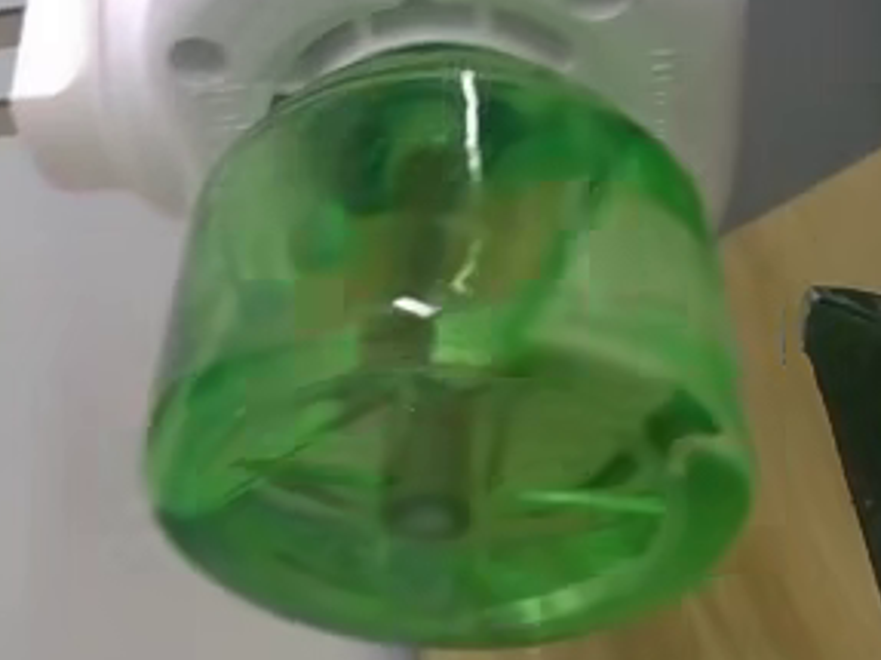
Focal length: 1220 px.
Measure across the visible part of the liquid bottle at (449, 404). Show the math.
True size ≈ 4.7 cm
Endpoints: (449, 47), (449, 646)
Apparent size = 646 - 47 = 599 px
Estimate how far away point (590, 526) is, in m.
0.09
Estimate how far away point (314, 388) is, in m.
0.08
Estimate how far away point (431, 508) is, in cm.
8.9
